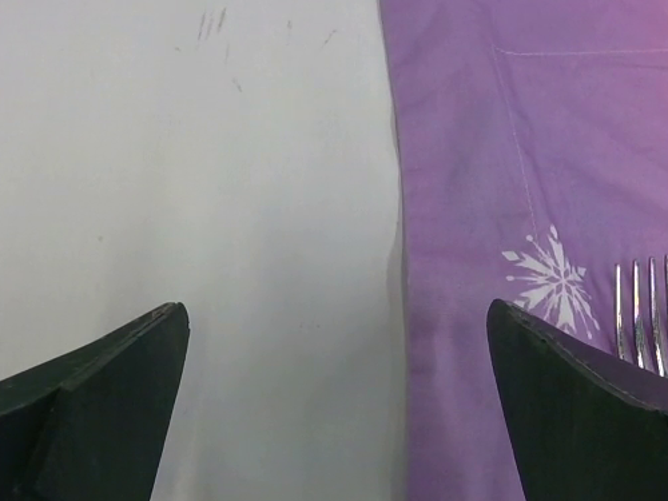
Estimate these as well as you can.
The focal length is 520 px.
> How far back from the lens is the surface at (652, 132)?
8.8 in
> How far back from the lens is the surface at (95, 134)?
8.7 in
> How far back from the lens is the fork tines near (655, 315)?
7.4 in
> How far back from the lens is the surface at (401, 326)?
7.4 in
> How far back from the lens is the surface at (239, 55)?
9.5 in
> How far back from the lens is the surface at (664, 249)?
7.9 in
